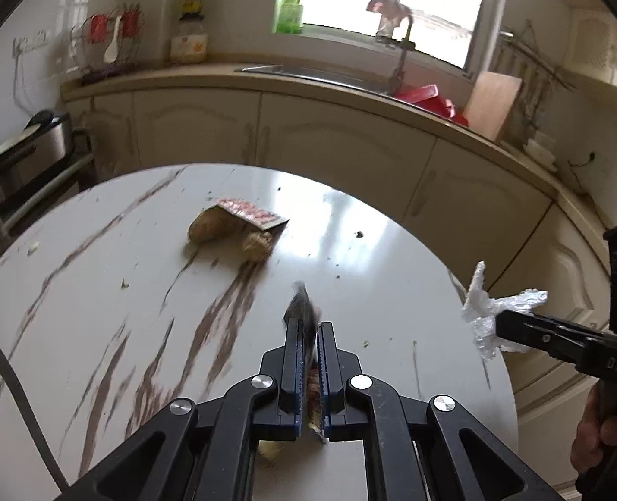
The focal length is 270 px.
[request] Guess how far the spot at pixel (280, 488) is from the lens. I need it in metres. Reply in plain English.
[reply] Measured from the camera, the spot at pixel (280, 488) is 0.121 m away.
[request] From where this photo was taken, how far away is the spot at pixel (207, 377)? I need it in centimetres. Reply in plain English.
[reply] The spot at pixel (207, 377) appears at a camera distance of 17.2 cm.
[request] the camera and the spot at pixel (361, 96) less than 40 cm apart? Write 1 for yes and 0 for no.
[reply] 0
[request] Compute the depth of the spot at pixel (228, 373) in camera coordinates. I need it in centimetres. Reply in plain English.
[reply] In this image, the depth of the spot at pixel (228, 373) is roughly 17.8 cm.
